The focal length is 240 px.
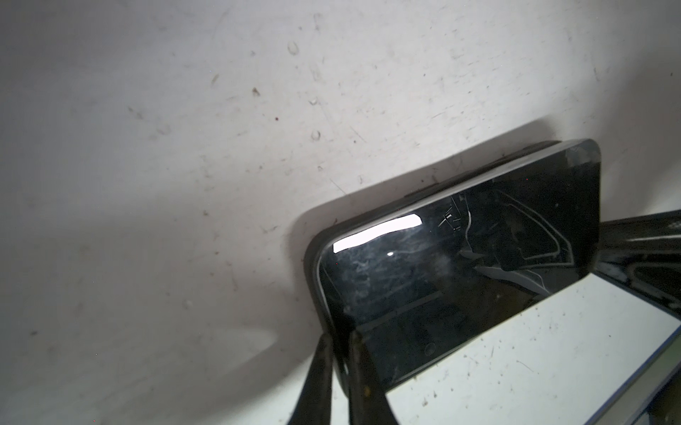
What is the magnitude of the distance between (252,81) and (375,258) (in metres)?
0.072

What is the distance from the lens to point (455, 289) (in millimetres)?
104

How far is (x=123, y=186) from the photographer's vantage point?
7.3 centimetres

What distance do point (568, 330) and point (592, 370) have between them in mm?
50

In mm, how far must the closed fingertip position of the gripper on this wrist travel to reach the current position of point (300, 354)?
18

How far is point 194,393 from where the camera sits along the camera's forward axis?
0.089 meters

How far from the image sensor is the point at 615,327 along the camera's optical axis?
17.4 centimetres

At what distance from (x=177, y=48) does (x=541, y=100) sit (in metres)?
0.159

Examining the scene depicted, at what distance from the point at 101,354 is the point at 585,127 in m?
0.240

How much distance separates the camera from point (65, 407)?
7.7 centimetres

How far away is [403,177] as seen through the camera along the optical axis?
102 mm

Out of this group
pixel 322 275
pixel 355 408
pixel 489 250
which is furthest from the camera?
pixel 489 250

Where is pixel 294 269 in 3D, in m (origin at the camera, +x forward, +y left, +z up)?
(0.094, 0.017, -0.023)

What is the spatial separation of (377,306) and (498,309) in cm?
6.5

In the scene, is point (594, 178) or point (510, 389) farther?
point (510, 389)

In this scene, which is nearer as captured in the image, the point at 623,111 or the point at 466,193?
the point at 466,193

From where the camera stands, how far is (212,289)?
0.086m

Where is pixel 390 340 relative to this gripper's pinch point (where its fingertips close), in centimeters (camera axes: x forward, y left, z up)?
(0.3, -2.2, 0.0)

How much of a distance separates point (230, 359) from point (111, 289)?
46 mm

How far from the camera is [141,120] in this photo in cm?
7.2

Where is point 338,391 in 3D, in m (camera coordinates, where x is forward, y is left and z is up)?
(0.109, 0.000, -0.078)

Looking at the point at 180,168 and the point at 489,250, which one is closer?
the point at 180,168

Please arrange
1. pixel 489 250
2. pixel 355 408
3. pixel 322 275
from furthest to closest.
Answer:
pixel 489 250 → pixel 322 275 → pixel 355 408

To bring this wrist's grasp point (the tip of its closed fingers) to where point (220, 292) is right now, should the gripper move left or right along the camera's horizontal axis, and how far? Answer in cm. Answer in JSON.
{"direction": "left", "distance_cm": 4.2}

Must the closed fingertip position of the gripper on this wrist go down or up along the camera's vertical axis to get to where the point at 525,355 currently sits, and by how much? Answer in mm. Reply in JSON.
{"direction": "down", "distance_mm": 34}

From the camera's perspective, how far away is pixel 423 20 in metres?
0.095

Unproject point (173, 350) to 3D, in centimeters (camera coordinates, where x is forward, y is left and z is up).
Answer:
(8.5, 5.8, -4.7)
